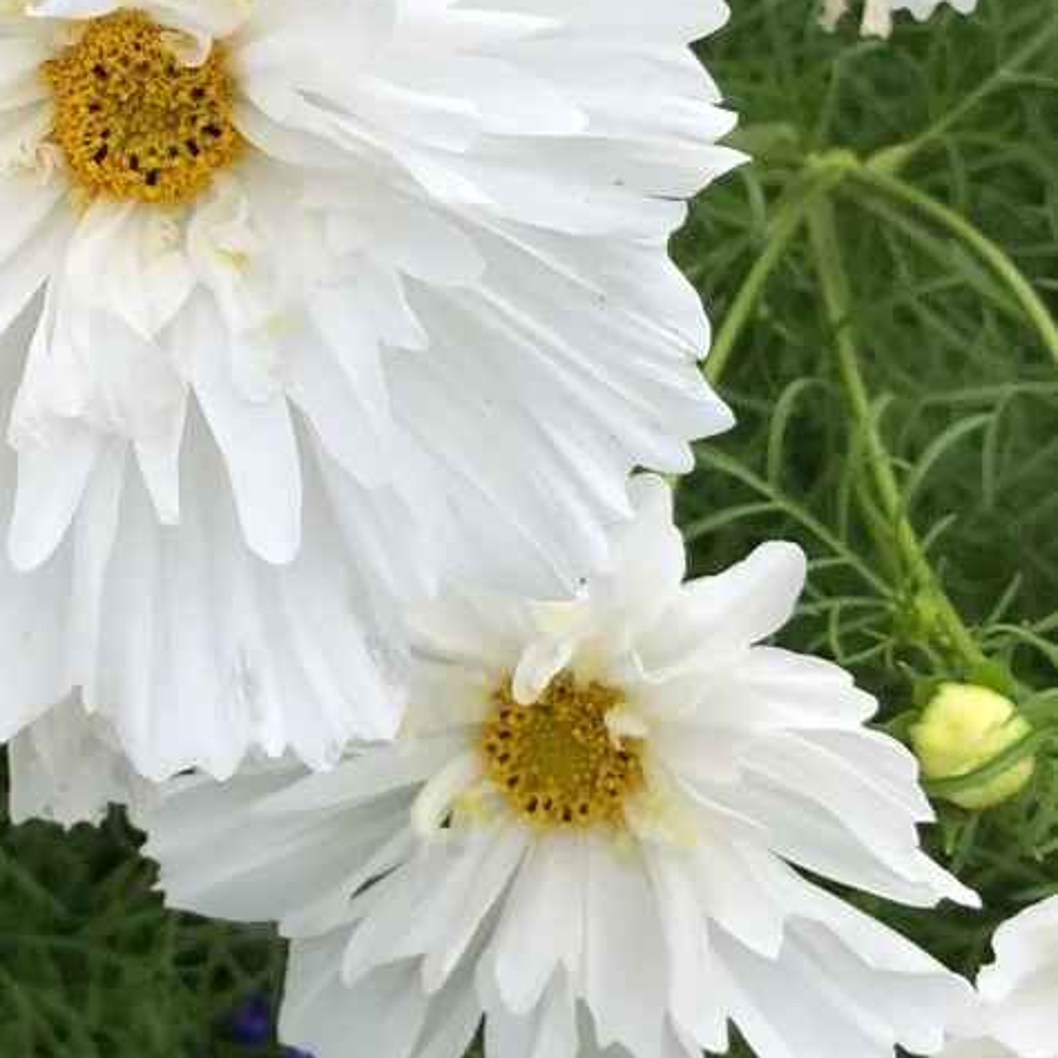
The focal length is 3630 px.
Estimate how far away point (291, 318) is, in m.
0.225
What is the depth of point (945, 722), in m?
0.269
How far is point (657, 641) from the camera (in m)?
0.264
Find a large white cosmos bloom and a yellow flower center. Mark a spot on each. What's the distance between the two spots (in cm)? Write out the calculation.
Large white cosmos bloom: at (150, 143), depth ≈ 22.9 cm
Yellow flower center: at (141, 112), depth ≈ 22.9 cm
Offset across the image ≈ 0.2 cm
Depth offset = 22.9 - 22.9 = 0.0 cm
Straight-line distance = sqrt(offset across the image^2 + depth offset^2) = sqrt(0.2^2 + 0.0^2) = 0.2 cm
